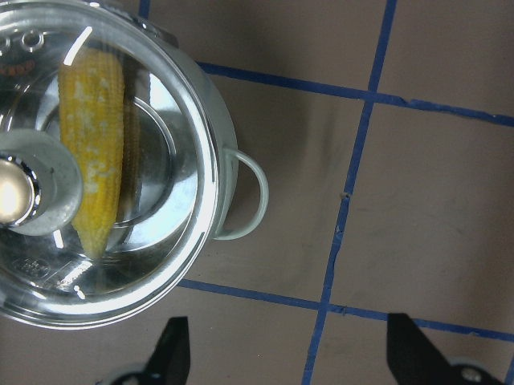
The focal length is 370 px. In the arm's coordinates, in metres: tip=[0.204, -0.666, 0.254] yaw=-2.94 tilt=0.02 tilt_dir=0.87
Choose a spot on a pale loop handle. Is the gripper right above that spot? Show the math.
Pale loop handle: at (226, 234)
Going straight down, the gripper lands at: (274, 220)
Offset right in the picture ≈ -0.039 m
Offset up in the picture ≈ 0.013 m, ignoring height (the point only appears below the landing spot because of the viewpoint)
Picture right, in the arm's axes = (cos(yaw), sin(yaw)) = (cos(-2.94), sin(-2.94)) = (-0.980, -0.200)
Picture up, in the arm's axes = (-sin(yaw), cos(yaw)) = (0.200, -0.980)
Move = offset right · picture right + offset up · picture up = -0.039 · (-0.980, -0.200) + 0.013 · (0.200, -0.980) = (0.041, -0.005) m
Goal = tip + move = (0.204, -0.666) + (0.041, -0.005) = (0.245, -0.671) m
Length of the move = √(0.041² + (-0.005)²) = 0.041 m
Lined up (within 0.02 m)? 0.041 ≥ 0.02, so no
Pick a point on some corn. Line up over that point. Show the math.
Corn: at (91, 86)
Going straight down, the gripper lands at: (274, 220)
Offset right in the picture ≈ -0.146 m
Offset up in the picture ≈ 0.132 m
Picture right, in the arm's axes = (cos(yaw), sin(yaw)) = (cos(-2.94), sin(-2.94)) = (-0.980, -0.200)
Picture up, in the arm's axes = (-sin(yaw), cos(yaw)) = (0.200, -0.980)
Move = offset right · picture right + offset up · picture up = -0.146 · (-0.980, -0.200) + 0.132 · (0.200, -0.980) = (0.169, -0.100) m
Goal = tip + move = (0.204, -0.666) + (0.169, -0.100) = (0.373, -0.766) m
Length of the move = √(0.169² + (-0.100)²) = 0.196 m
Lined up before moving (within 0.02 m)? 0.196 ≥ 0.02, so no
